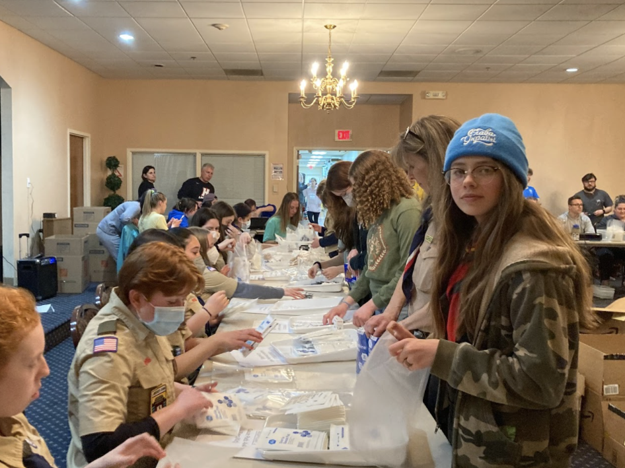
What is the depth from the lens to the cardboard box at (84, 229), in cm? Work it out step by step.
Opposite edges: (73, 226), (97, 226)
Actual size across the line of sight ≈ 32.6 cm
Size in the image = 97 - 73 = 24 px
Focal length ≈ 540 px
Distance = focal length * actual size / size in the image = 540 * 32.6 / 24 = 733.5 cm
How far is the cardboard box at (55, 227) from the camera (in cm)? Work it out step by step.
Opposite edges: (42, 227), (72, 227)
Actual size across the line of sight ≈ 38.1 cm
Size in the image = 72 - 42 = 30 px
Distance = focal length * actual size / size in the image = 540 * 38.1 / 30 = 685.8 cm
